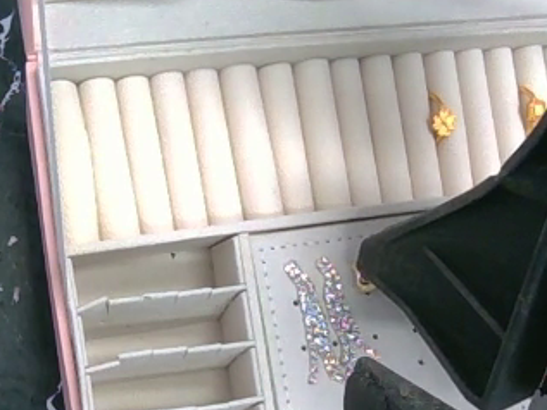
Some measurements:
Point (285, 14) sits 28.2 cm from the camera.
From the lens, point (126, 297) is about 26.0 cm away.
Measured in 3D, the distance from point (213, 18) to point (378, 157) is 8.3 cm.
The camera's distance to point (378, 157) comes out to 29.9 cm.
In camera coordinates, point (249, 6) has a depth of 27.8 cm.
The camera sees point (44, 397) at a depth of 30.7 cm.
Point (44, 397) lies at a distance from point (249, 6) of about 18.0 cm.
Measured from the camera, point (213, 18) is 27.3 cm away.
